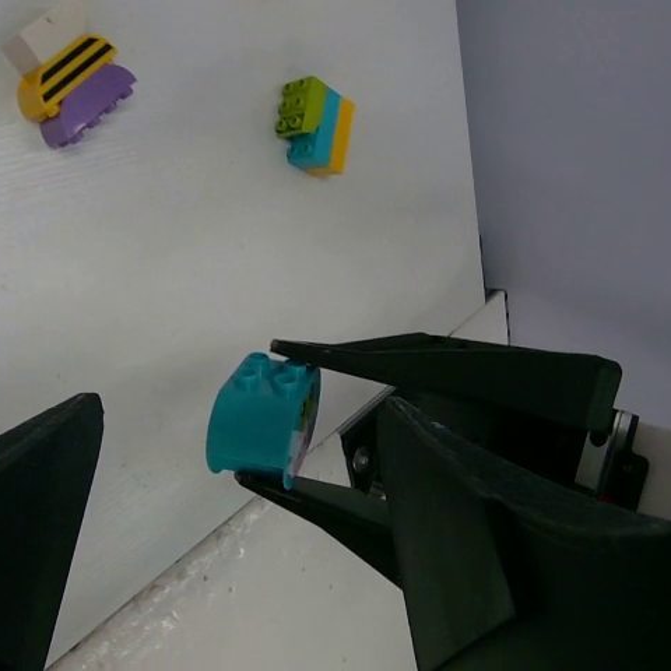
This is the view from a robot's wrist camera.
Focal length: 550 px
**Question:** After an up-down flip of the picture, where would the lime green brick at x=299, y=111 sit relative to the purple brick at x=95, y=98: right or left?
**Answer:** right

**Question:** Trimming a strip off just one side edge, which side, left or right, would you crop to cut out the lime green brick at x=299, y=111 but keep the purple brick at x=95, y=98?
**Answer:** right

